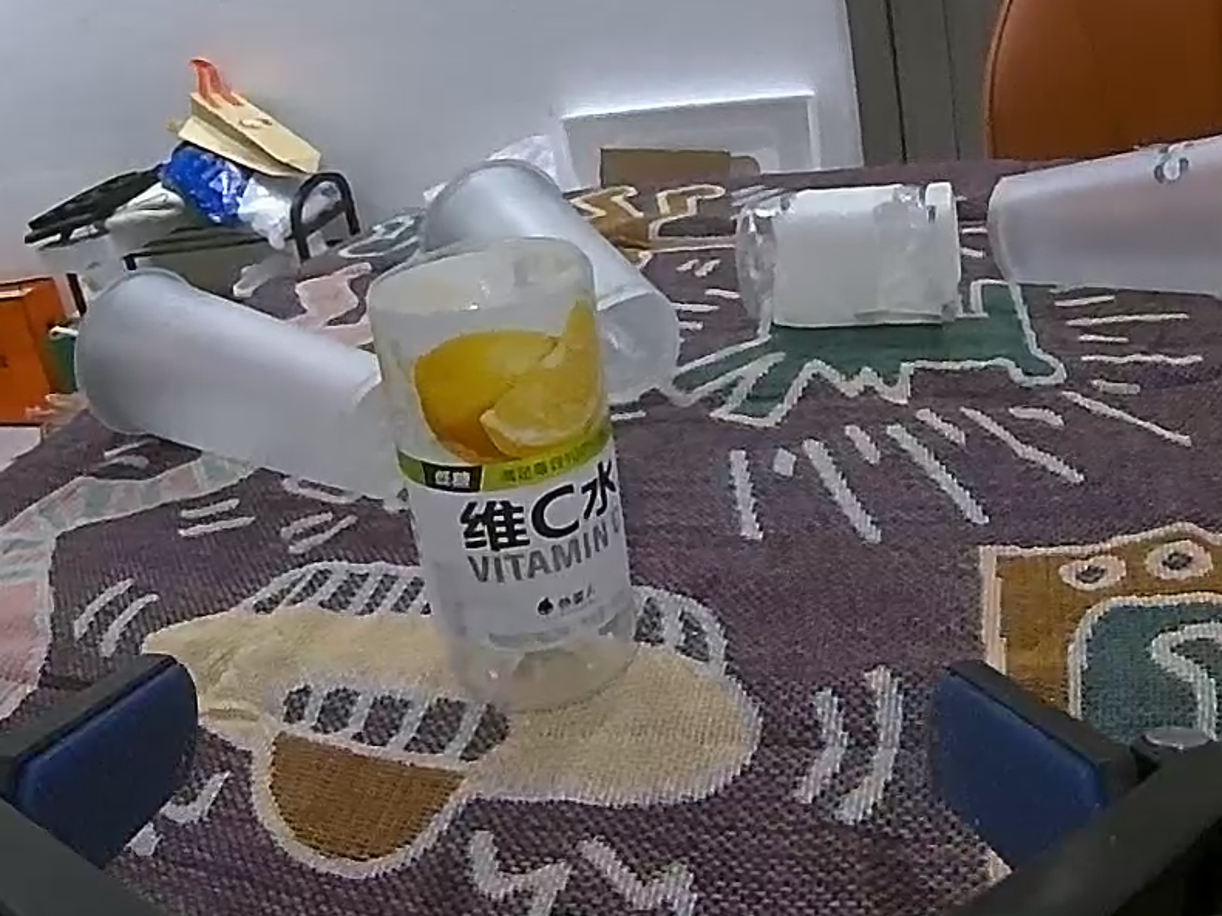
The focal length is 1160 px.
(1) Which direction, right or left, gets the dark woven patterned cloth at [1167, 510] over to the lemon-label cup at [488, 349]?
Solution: Left.
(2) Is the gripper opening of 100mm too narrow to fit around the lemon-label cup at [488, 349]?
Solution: No.
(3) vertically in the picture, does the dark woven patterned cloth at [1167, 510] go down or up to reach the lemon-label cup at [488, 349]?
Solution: Up.
